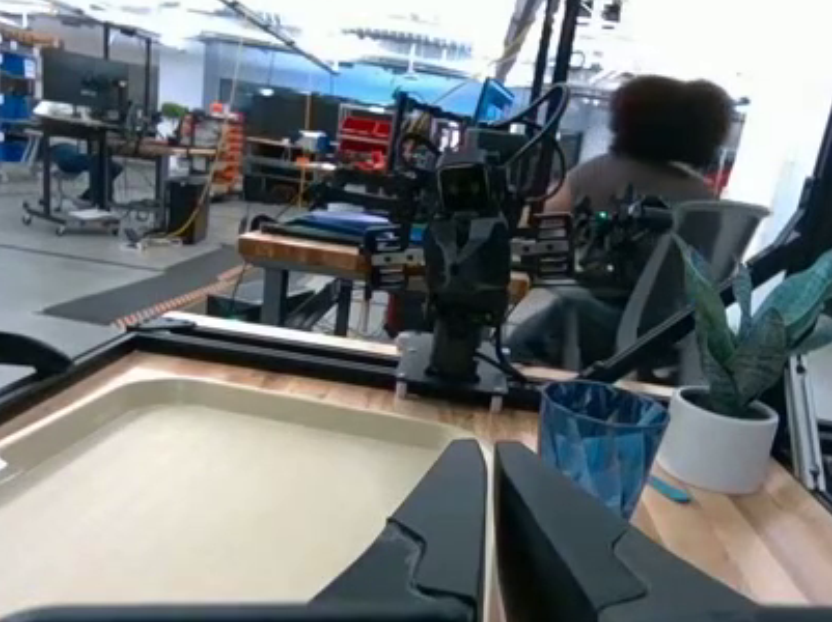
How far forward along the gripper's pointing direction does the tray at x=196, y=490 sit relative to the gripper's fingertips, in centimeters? 33.1
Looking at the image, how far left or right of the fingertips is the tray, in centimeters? 19.2 to the left
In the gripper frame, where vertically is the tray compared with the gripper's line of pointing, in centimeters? 20.3 down
